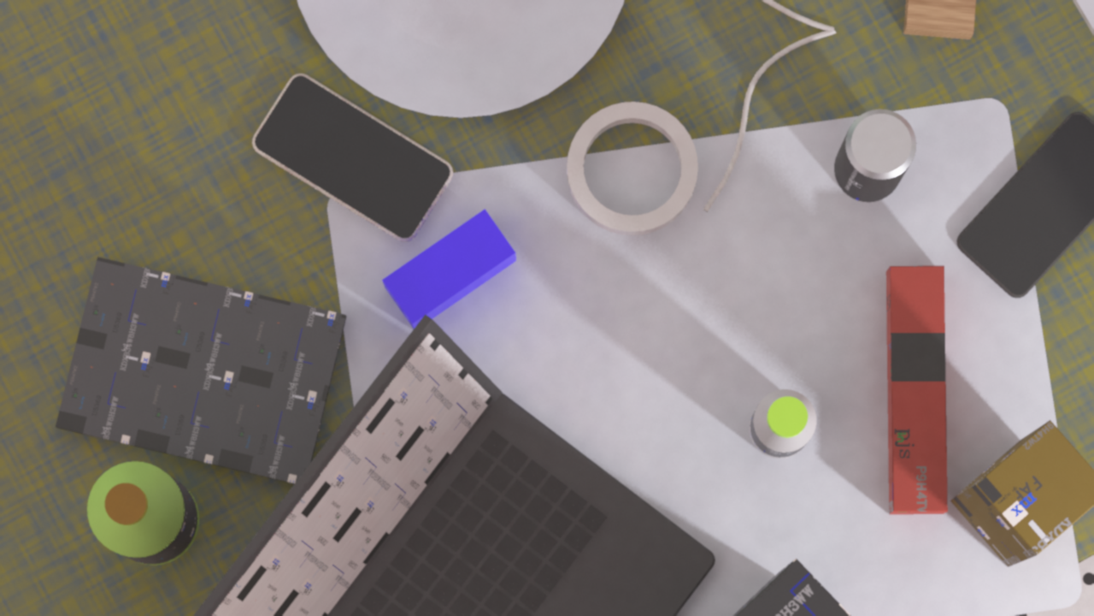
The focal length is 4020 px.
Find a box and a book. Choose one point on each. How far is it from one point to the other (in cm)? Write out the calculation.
Box: pixel (916, 390), depth ≈ 307.6 cm
Book: pixel (201, 370), depth ≈ 310.7 cm
Offset across the image ≈ 55.0 cm
Depth offset = 310.7 − 307.6 = 3.1 cm
Straight-line distance = √(offset across the image² + depth offset²) = √(55.0² + 3.1²) = 55.1 cm
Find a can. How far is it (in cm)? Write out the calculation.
Location: (874, 155)
Edges: (844, 140), (905, 171)
Span in pixels = √((905 − 844)² + (171 − 140)²) = 68 px
True span ≈ 5.1 cm
Depth = focal length × true span ÷ span in pixels = 4020 × 5.1 ÷ 68 = 301.5 cm
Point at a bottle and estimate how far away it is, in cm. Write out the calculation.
Location: (782, 423)
Edges: (755, 410), (810, 438)
Span in pixels = √((810 − 755)² + (438 − 410)²) = 62 px
True span ≈ 4.7 cm
Depth = focal length × true span ÷ span in pixels = 4020 × 4.7 ÷ 62 = 304.7 cm
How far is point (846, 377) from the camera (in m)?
3.116
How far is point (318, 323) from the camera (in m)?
3.111
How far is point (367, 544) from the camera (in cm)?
306.0
